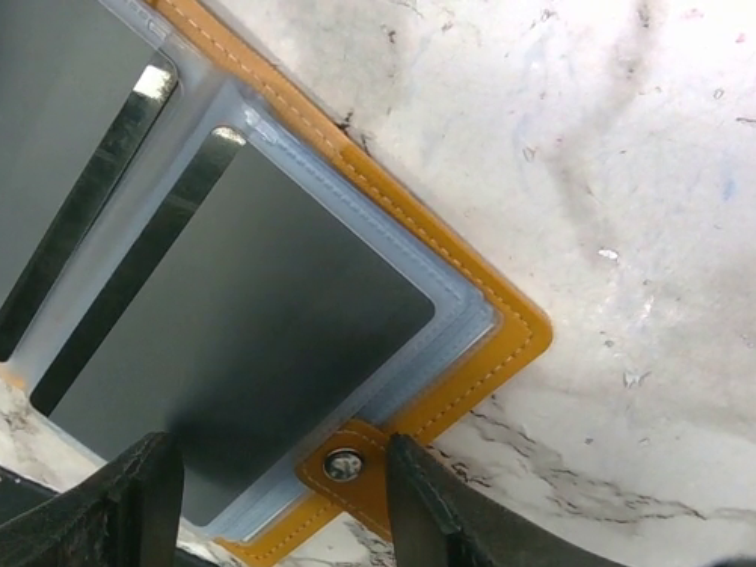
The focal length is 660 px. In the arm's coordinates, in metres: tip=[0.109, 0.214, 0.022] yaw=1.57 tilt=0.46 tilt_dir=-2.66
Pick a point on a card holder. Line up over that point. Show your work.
Card holder: at (115, 207)
Where the gripper would land: (288, 434)
Error right in the image: about -0.035 m
Error up in the image: about 0.053 m
Image right, in the arm's axes = (cos(yaw), sin(yaw)) = (cos(1.57), sin(1.57)) = (0.001, 1.000)
Image up, in the arm's axes = (-sin(yaw), cos(yaw)) = (-1.000, 0.001)
Move = error right * image right + error up * image up = -0.035 * (0.001, 1.000) + 0.053 * (-1.000, 0.001) = (-0.053, -0.035) m
Target = tip + move = (0.109, 0.214) + (-0.053, -0.035) = (0.056, 0.179) m
Length of the move = sqrt((-0.053)^2 + (-0.035)^2) = 0.064 m
Lined up before the move (within 0.02 m)? 0.064 >= 0.02, so no
